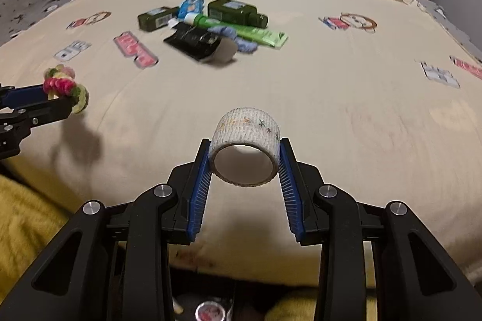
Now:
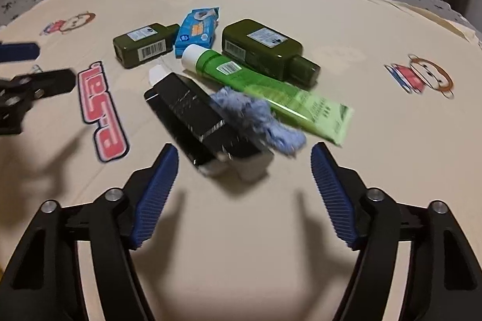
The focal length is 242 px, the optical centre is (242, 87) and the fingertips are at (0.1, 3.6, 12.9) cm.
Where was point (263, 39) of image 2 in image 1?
[232, 6]
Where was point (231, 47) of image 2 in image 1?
[213, 13]
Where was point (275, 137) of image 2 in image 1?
[240, 45]
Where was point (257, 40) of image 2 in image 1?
[228, 7]
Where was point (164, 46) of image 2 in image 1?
[171, 18]
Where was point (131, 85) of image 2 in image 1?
[154, 38]
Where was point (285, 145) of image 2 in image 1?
[245, 48]
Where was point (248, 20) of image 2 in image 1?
out of view
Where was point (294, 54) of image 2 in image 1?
[250, 11]
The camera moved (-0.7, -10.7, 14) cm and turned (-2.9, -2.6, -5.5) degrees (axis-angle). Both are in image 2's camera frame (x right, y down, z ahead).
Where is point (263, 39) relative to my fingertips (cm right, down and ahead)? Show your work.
Same point in image 1: (232, 6)
Lens distortion: too large to triangulate
Estimated depth ≈ 23.5 cm
Right of the camera ≈ 2.1 cm
Down from the camera ≈ -4.8 cm
Offset = (right, down, depth) − fingertips = (2.1, -4.8, 23.5) − (0.1, 3.6, 12.9) = (2.0, -8.4, 10.6) cm
Between the fingers? no
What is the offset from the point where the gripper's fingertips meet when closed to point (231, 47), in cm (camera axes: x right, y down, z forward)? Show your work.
Same point in image 1: (213, 13)
Lens distortion: too large to triangulate
Estimated depth ≈ 24.5 cm
Right of the camera ≈ -1.2 cm
Down from the camera ≈ -4.2 cm
Offset = (right, down, depth) − fingertips = (-1.2, -4.2, 24.5) − (0.1, 3.6, 12.9) = (-1.3, -7.8, 11.6) cm
Between the fingers? no
